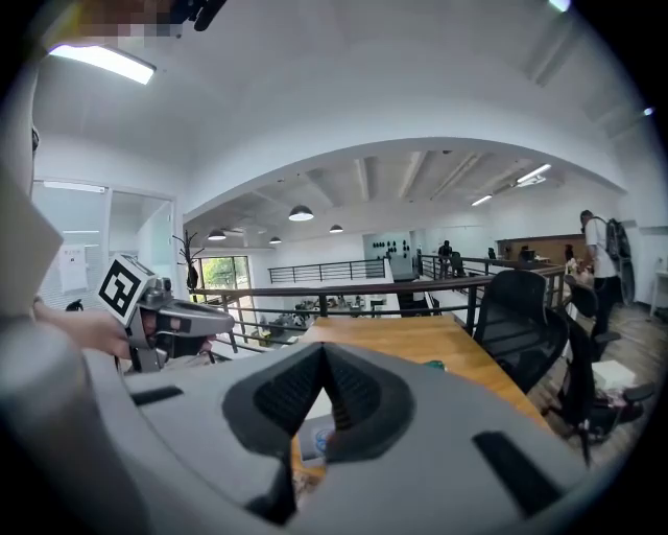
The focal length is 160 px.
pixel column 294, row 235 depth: 21.5 ft
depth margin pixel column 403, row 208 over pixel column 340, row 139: 14.2 ft
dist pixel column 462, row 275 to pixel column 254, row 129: 16.5 ft
